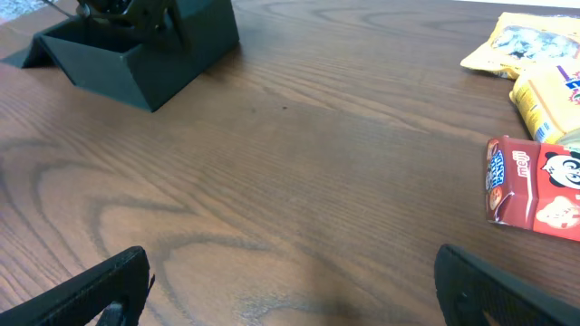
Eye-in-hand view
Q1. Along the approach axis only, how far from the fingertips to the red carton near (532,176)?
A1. 10.9cm

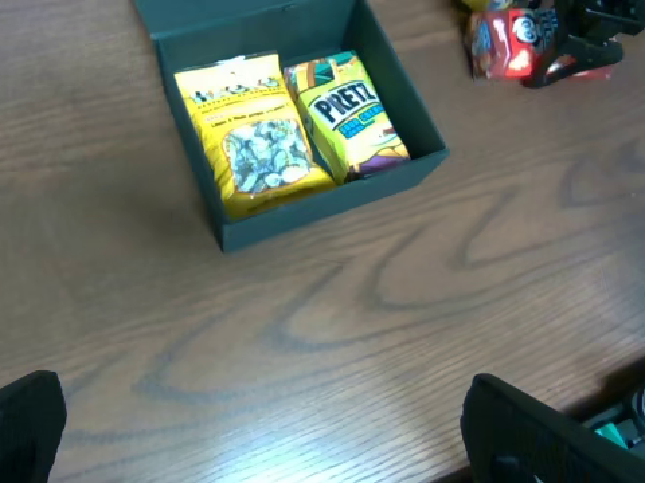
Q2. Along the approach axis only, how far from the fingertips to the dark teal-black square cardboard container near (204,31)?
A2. 35.6cm

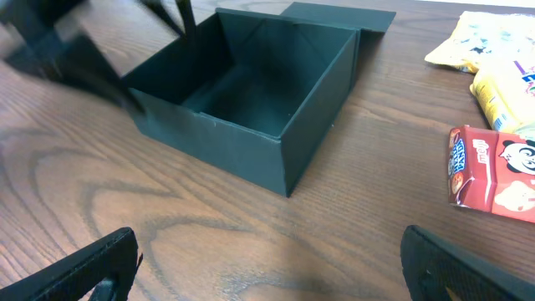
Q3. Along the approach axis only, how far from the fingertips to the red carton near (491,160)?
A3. 11.1cm

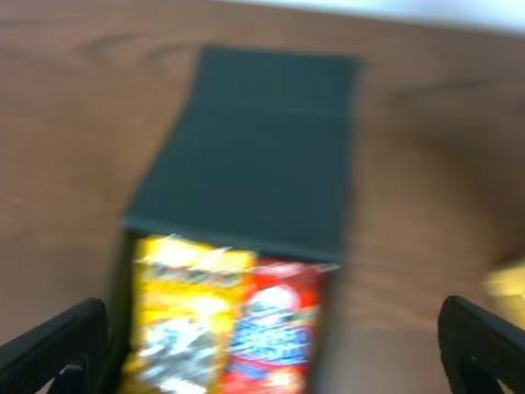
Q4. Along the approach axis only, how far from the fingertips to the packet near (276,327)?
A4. 13.8cm

